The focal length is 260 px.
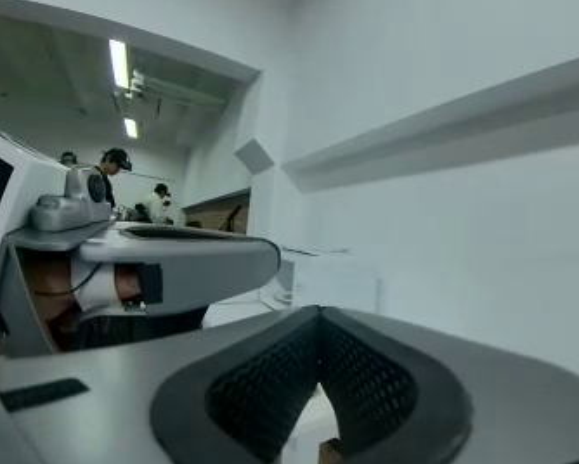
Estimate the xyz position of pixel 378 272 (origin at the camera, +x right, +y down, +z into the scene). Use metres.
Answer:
(0.358, 0.174, 1.038)

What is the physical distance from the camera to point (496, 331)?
0.61 metres

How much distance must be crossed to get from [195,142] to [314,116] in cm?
447.5

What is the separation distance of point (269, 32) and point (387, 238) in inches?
65.49

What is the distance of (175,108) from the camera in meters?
4.09

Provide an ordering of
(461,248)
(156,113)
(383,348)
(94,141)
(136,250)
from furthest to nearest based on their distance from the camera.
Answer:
(94,141) > (156,113) > (461,248) > (136,250) > (383,348)

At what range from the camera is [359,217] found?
1148 millimetres

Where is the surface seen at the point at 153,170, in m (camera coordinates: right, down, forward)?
(-2.900, -1.204, 5.225)

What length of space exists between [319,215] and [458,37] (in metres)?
1.06

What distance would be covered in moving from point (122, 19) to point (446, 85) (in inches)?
68.97

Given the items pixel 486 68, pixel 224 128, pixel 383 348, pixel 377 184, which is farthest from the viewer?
pixel 224 128

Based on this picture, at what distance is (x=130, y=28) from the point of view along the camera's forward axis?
1172 mm

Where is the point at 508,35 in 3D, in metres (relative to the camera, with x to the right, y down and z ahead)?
(0.555, -0.485, 0.405)

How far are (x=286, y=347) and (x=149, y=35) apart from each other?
1868 mm

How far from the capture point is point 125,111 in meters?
4.12

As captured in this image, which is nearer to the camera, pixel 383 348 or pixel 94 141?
pixel 383 348

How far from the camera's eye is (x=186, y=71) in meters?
3.17

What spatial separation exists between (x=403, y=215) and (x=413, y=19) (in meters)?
0.75

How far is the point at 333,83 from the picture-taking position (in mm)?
1102

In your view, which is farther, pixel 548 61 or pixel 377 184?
pixel 377 184

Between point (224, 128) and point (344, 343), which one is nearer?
point (344, 343)

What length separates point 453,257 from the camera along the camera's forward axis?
2.462ft

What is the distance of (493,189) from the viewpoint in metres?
0.63
